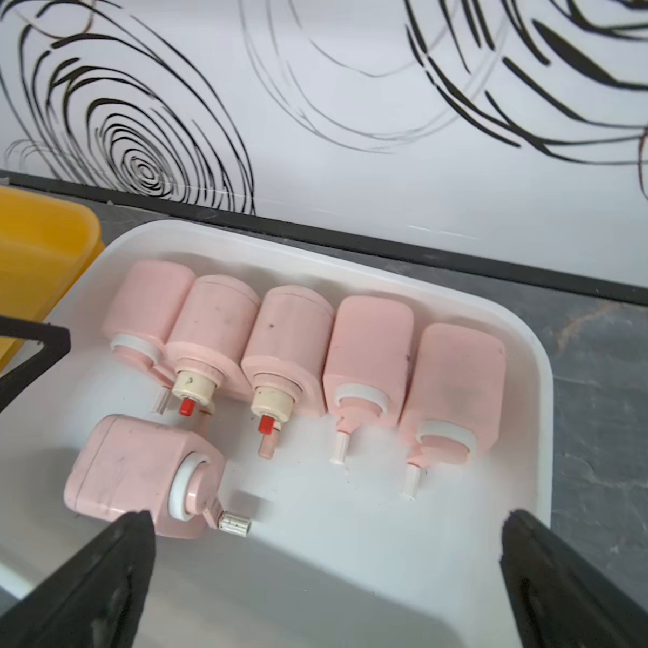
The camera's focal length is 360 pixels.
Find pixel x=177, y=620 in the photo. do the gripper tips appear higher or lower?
The gripper tips are higher in the photo.
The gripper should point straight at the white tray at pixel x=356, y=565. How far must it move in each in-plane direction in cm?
Just 1.9 centimeters right and 15.6 centimeters down.
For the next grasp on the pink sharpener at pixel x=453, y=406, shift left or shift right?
Going by the photo, right.
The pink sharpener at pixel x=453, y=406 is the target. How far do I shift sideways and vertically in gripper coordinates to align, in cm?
The gripper should go 7.4 centimeters right and 4.8 centimeters down.
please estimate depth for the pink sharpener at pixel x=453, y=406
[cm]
Roughly 21.3 centimeters from the viewpoint.
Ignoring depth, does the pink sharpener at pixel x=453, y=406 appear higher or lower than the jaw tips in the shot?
The pink sharpener at pixel x=453, y=406 is higher in the shot.
